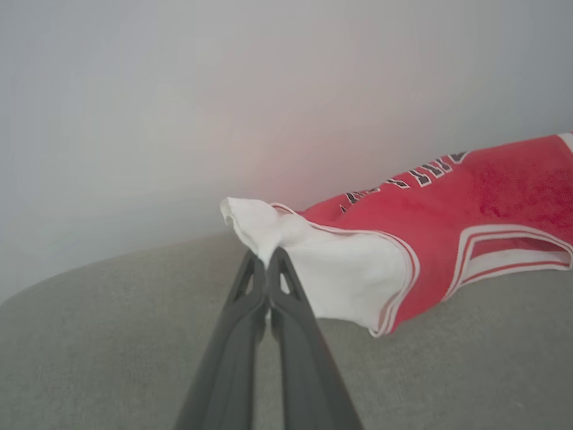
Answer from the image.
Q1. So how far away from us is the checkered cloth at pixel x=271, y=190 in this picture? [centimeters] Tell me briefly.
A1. I don't see any checkered cloth in this image.

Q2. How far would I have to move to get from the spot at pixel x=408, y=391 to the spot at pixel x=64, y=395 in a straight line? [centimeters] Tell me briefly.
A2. I get 25.6 cm.

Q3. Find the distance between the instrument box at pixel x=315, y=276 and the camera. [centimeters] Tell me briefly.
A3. I'd need a view that shows the instrument box, and this one doesn't.

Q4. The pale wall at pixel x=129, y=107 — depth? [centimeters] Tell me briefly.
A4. Somewhere near 31.2 cm.

